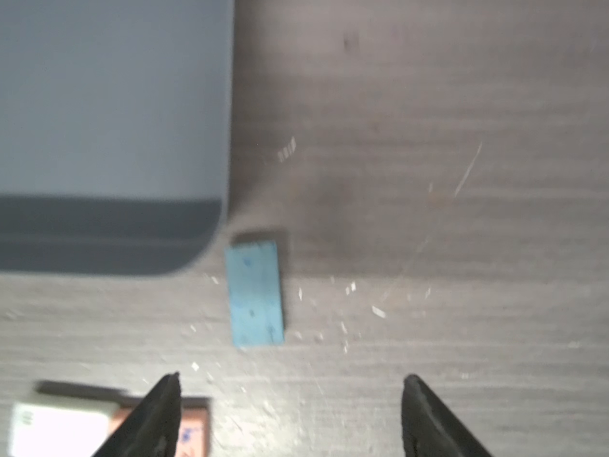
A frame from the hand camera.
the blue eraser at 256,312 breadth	1.0 in
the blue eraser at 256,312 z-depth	6.3 in
